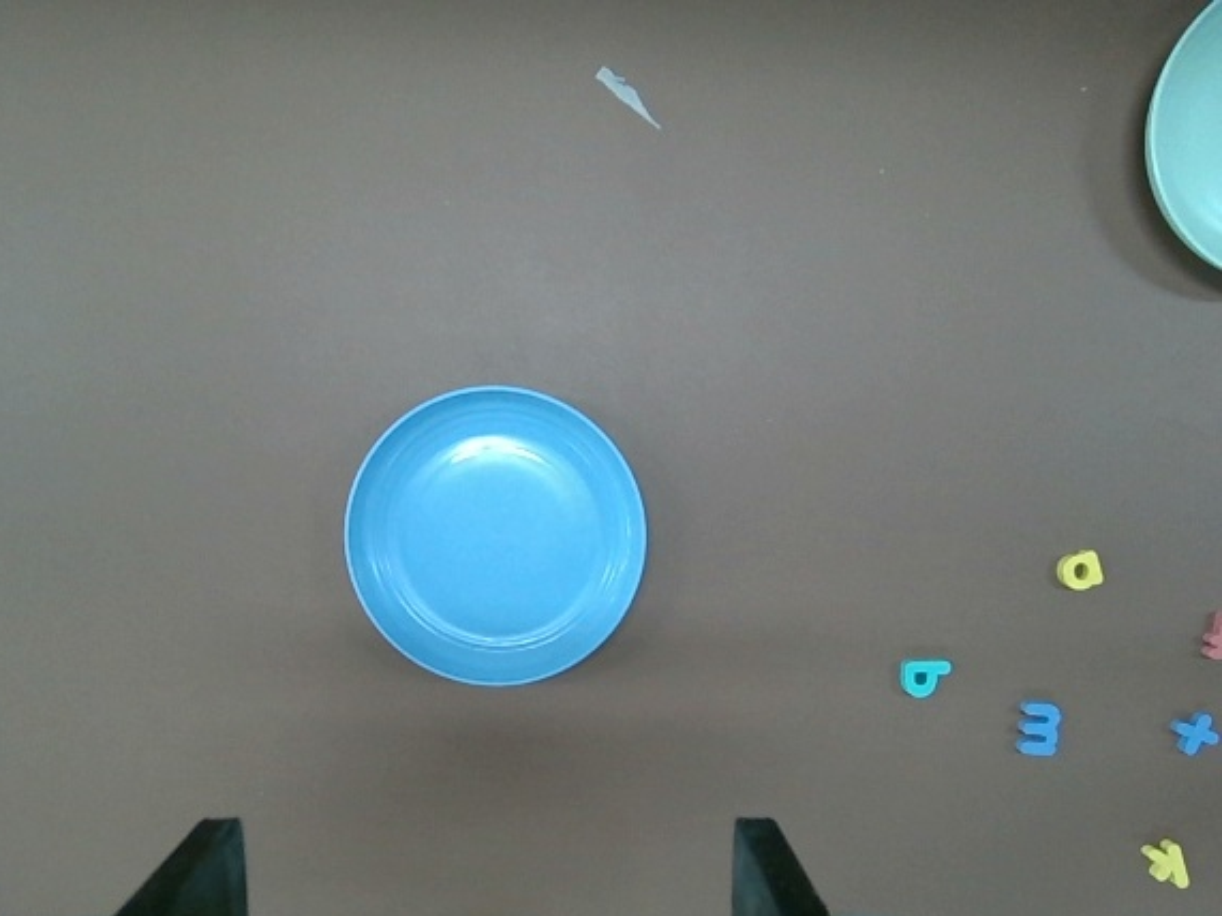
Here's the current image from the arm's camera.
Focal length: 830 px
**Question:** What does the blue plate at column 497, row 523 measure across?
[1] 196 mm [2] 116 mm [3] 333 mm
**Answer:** [1] 196 mm

